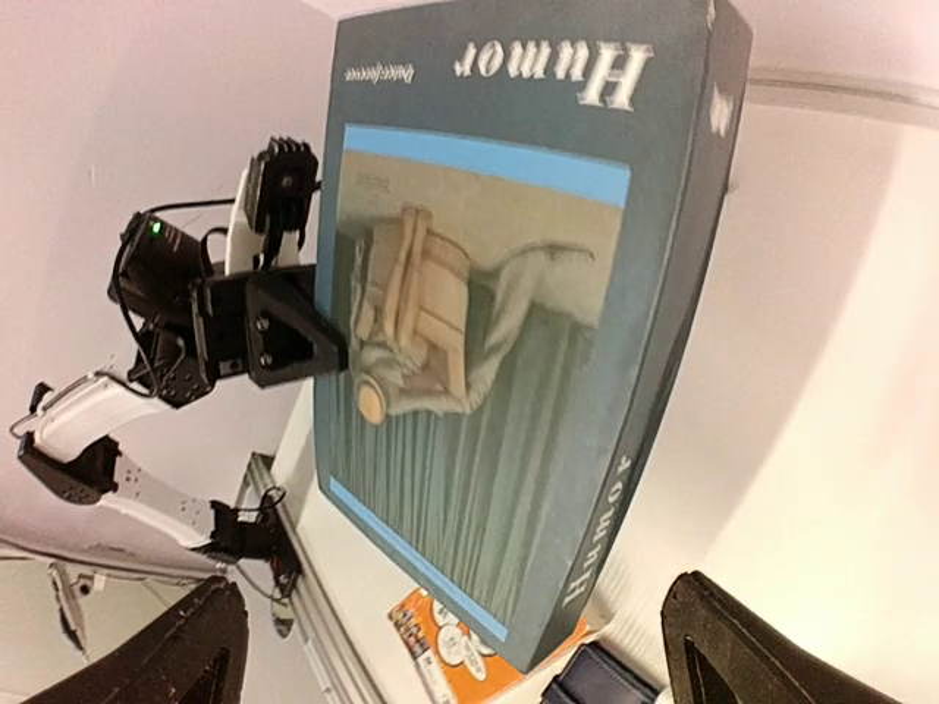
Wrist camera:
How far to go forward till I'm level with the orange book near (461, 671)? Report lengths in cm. ~15.8 cm
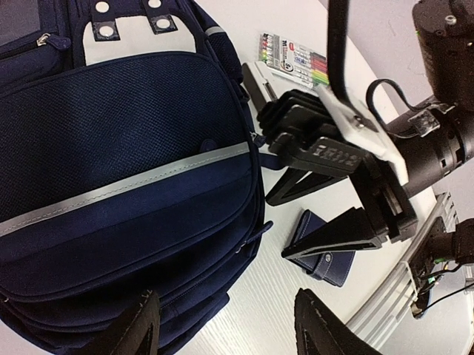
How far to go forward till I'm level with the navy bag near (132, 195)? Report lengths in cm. ~7.8 cm
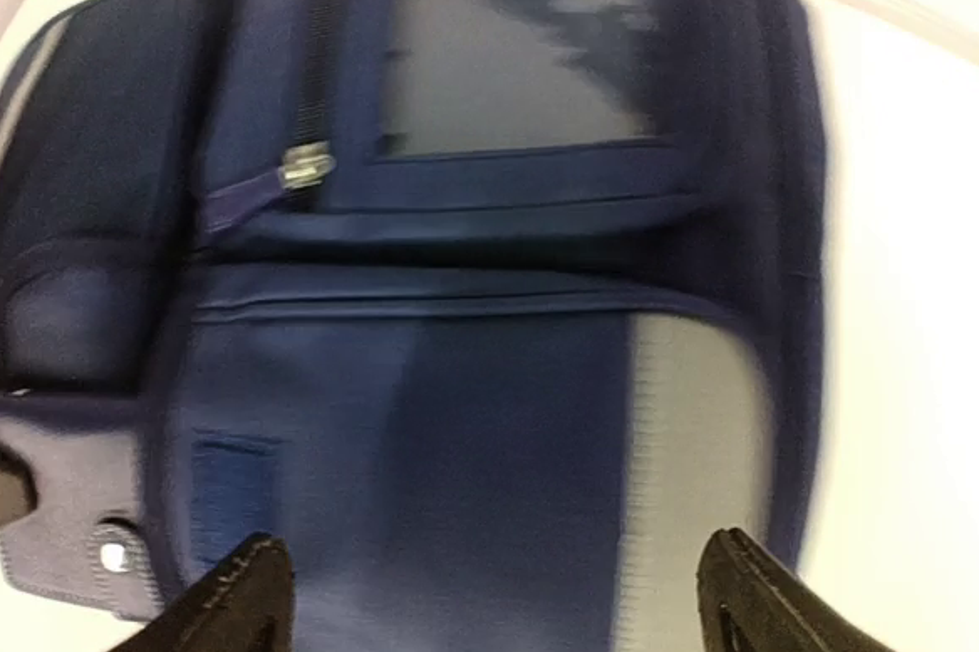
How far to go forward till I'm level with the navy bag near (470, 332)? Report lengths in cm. ~6.2 cm
